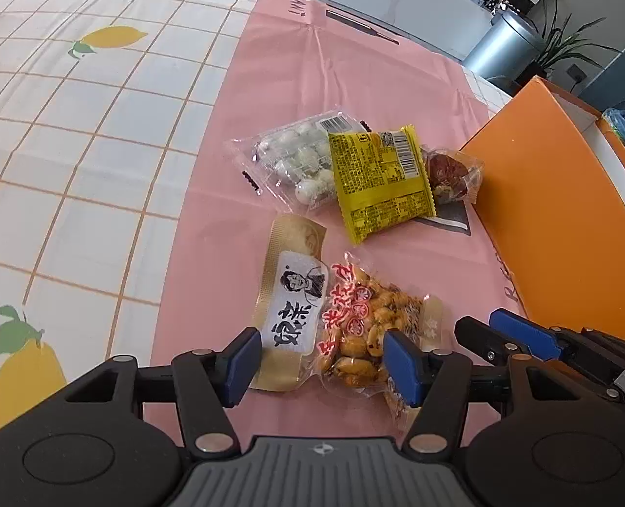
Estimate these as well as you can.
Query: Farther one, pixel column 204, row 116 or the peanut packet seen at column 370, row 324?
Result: pixel column 204, row 116
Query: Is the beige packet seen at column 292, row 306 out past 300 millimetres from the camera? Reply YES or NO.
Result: NO
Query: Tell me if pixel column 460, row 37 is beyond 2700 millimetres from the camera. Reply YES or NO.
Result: NO
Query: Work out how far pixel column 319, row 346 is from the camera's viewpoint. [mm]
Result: 170 millimetres
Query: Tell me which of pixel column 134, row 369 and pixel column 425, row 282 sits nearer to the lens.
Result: pixel column 134, row 369
